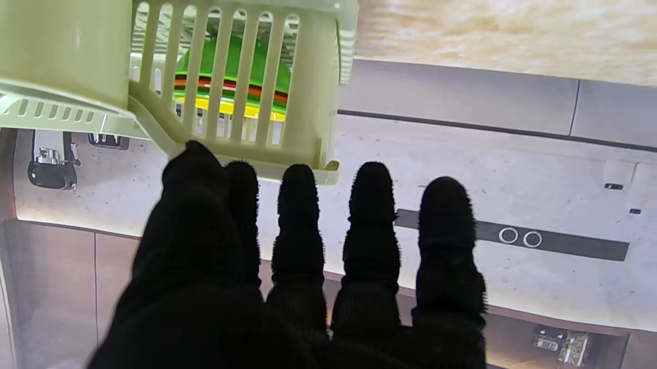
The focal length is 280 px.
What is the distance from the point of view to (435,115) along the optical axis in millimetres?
487

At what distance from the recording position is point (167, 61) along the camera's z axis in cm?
22.2

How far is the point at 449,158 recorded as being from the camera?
0.494 meters

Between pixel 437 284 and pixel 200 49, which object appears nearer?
pixel 437 284

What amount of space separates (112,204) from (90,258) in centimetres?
15.1

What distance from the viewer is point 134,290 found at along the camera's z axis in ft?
0.198

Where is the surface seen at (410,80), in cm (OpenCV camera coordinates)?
(17.1, -19.3, 48.6)

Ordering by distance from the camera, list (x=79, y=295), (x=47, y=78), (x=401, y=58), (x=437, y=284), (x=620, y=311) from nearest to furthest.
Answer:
(x=437, y=284), (x=47, y=78), (x=401, y=58), (x=620, y=311), (x=79, y=295)

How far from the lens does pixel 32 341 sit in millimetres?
714

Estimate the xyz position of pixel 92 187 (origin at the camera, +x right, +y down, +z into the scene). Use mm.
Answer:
(-495, -7, 627)

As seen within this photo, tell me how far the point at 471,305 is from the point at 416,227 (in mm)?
471

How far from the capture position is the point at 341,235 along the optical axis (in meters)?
0.557

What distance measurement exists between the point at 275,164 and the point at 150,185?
52.3 centimetres

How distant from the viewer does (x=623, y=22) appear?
25.7cm

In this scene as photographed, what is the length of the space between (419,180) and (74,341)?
91.7 cm

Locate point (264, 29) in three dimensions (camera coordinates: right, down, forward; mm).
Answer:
(-39, -130, 225)

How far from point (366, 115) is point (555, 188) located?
346 mm

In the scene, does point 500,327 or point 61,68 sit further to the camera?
point 500,327

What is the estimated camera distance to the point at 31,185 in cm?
63.2

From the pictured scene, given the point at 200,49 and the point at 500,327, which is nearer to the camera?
the point at 200,49

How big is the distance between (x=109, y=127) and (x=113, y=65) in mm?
377

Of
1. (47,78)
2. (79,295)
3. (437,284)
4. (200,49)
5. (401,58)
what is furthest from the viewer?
(79,295)

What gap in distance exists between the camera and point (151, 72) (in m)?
0.222
